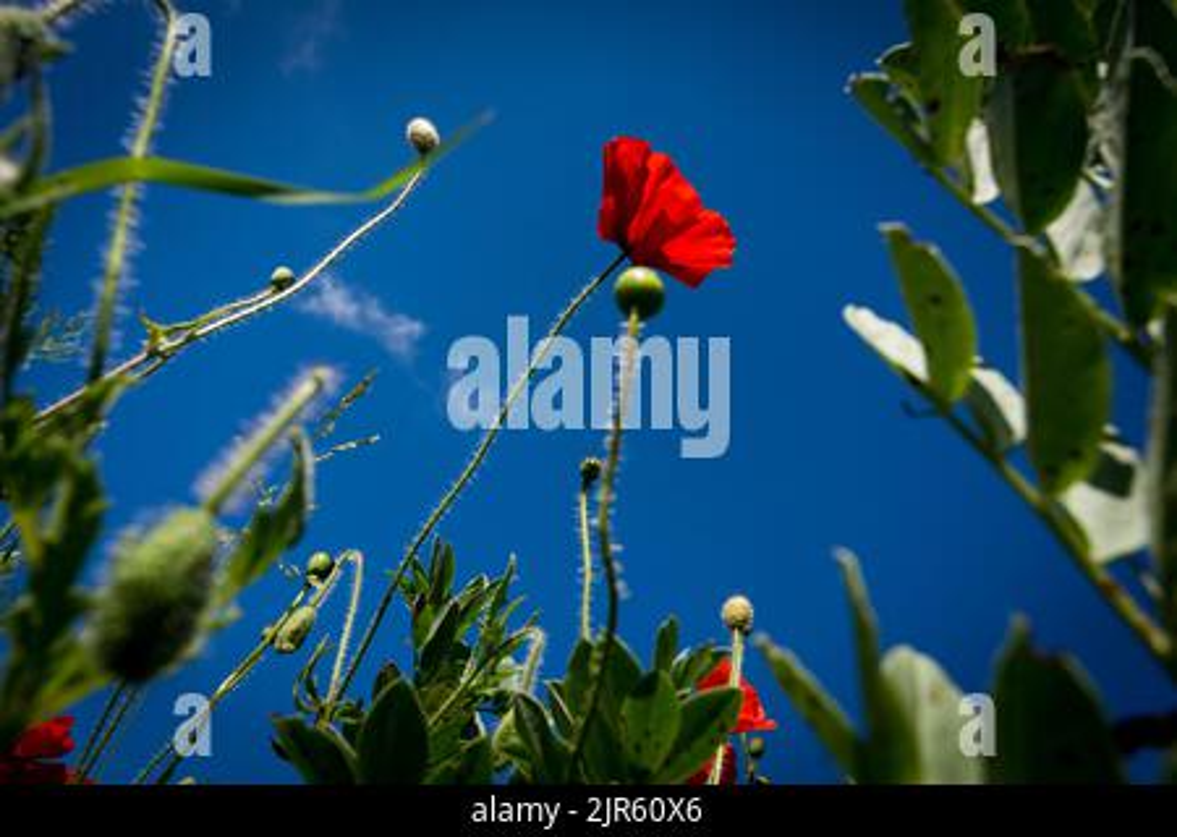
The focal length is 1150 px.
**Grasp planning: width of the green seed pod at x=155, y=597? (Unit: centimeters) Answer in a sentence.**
In reality, the green seed pod at x=155, y=597 is 1.4 cm wide.

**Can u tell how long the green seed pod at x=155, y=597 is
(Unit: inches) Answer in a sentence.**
Tip to tip, the green seed pod at x=155, y=597 measures about 1.0 in.

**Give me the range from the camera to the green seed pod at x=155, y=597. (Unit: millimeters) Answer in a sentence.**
Relative to the camera, the green seed pod at x=155, y=597 sits at a depth of 157 mm.

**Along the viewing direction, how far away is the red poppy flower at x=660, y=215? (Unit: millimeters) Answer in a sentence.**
The red poppy flower at x=660, y=215 has a depth from the camera of 395 mm.

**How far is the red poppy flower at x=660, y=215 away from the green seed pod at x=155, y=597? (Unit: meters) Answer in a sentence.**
A string stretched from the red poppy flower at x=660, y=215 to the green seed pod at x=155, y=597 would measure 0.269 m.

